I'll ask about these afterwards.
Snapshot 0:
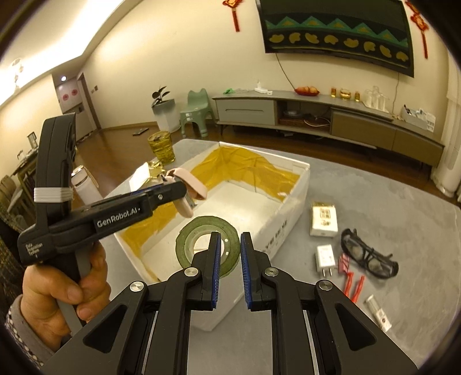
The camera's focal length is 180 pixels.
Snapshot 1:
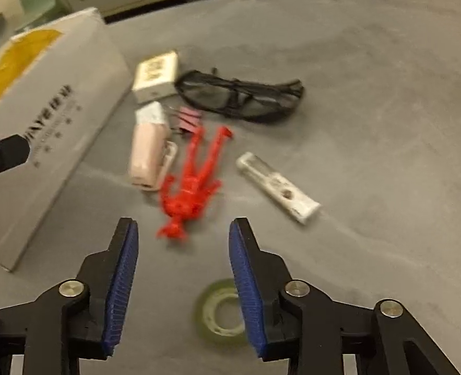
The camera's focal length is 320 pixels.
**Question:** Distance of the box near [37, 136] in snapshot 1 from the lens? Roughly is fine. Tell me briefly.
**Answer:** Estimated at 0.29 m.

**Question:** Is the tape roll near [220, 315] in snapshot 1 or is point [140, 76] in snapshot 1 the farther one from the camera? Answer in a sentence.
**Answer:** Point [140, 76] in snapshot 1 is the farther one.

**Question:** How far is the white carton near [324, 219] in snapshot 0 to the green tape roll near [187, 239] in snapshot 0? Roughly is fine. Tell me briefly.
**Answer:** Close to 0.28 m.

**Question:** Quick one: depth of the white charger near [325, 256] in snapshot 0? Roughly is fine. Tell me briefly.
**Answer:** About 0.26 m from the camera.

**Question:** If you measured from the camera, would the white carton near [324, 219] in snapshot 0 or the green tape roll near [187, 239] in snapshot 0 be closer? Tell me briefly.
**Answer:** The green tape roll.

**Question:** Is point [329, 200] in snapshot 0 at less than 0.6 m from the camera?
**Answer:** yes

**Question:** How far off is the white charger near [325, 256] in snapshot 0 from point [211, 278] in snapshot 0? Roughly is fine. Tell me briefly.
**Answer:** 0.26 m

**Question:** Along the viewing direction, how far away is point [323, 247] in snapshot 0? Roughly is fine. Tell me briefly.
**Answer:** Roughly 0.27 m.

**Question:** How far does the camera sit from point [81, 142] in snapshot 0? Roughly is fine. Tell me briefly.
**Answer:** Maybe 3.88 m.

